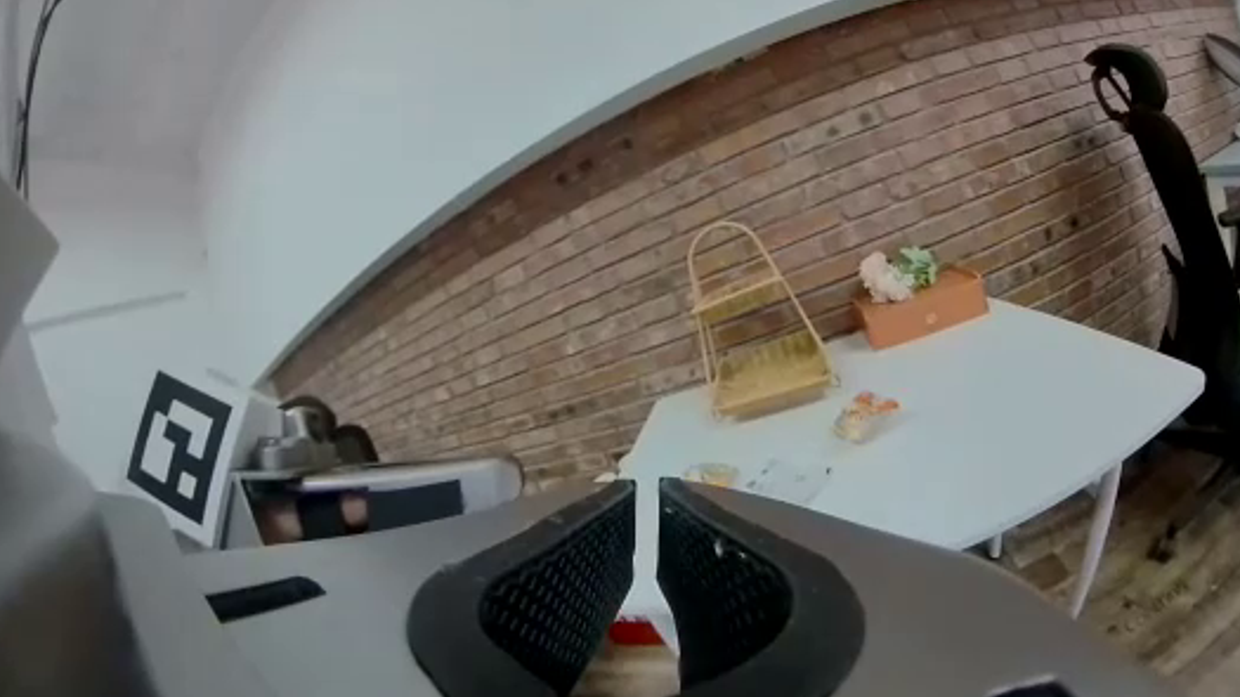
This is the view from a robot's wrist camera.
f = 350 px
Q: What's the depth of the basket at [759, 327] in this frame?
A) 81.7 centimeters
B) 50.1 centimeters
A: A
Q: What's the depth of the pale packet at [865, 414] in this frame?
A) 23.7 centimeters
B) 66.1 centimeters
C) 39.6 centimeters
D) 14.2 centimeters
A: C
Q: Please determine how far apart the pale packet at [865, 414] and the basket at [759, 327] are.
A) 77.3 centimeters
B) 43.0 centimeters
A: B
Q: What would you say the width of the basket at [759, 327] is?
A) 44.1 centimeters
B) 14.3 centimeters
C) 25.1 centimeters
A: C
